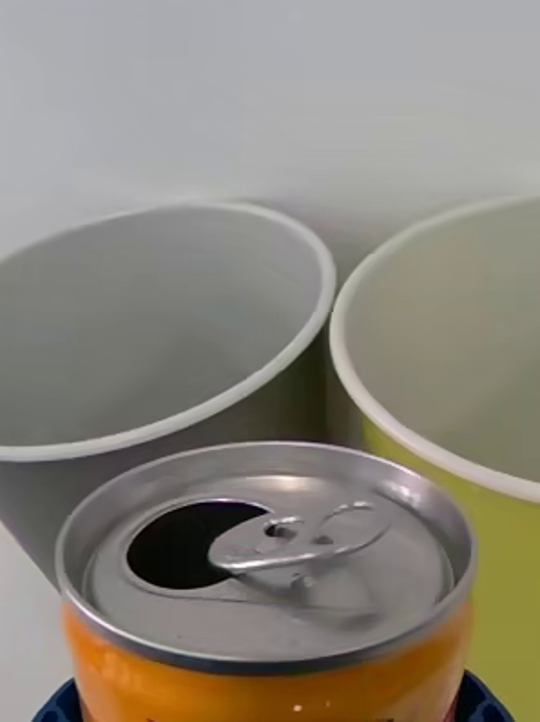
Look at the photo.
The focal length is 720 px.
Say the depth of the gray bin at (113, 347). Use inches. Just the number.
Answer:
17.5
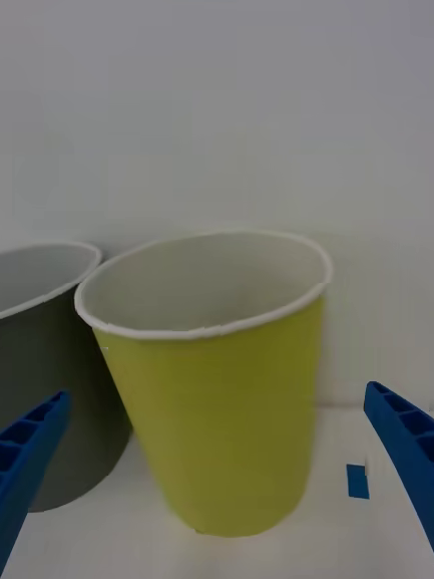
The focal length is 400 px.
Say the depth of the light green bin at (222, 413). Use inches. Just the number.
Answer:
10.9
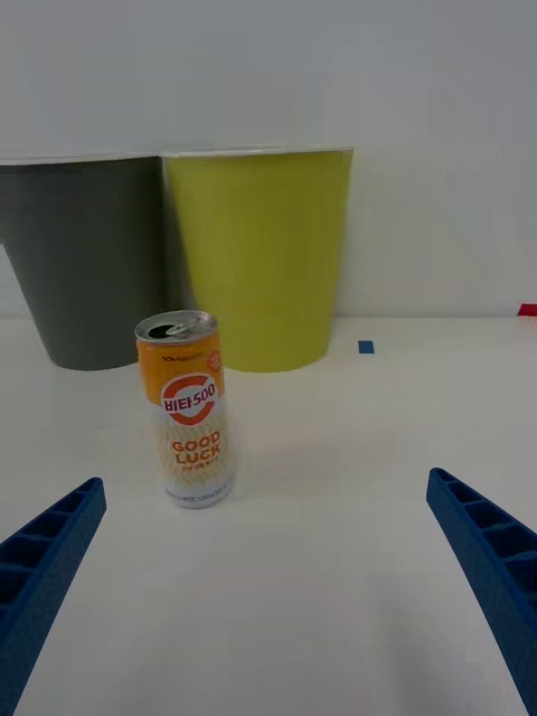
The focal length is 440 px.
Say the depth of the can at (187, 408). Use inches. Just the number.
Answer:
10.8
